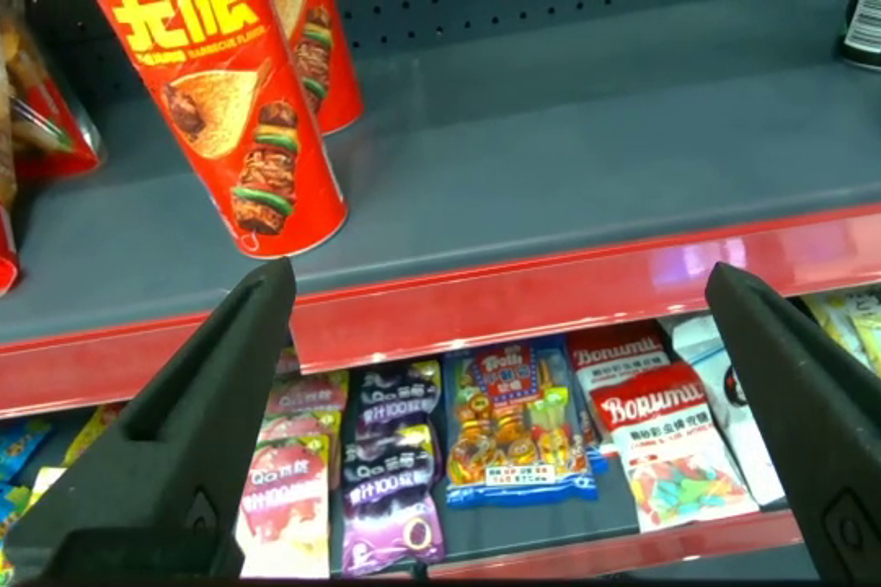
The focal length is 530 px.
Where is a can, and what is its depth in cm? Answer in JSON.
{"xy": [206, 48], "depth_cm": 20.5}
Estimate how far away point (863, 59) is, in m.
0.341
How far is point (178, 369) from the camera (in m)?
0.089
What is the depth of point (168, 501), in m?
0.070
